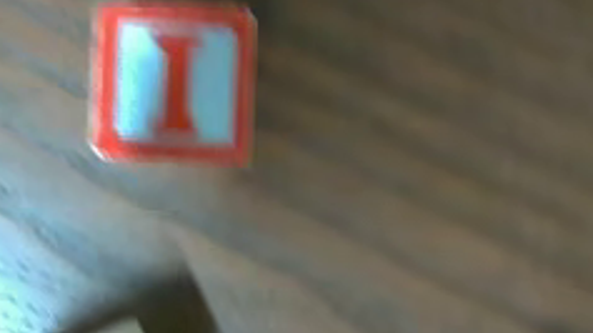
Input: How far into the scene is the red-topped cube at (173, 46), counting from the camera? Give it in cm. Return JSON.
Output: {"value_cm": 15.7}
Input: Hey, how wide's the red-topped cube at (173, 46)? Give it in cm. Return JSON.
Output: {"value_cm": 3.2}
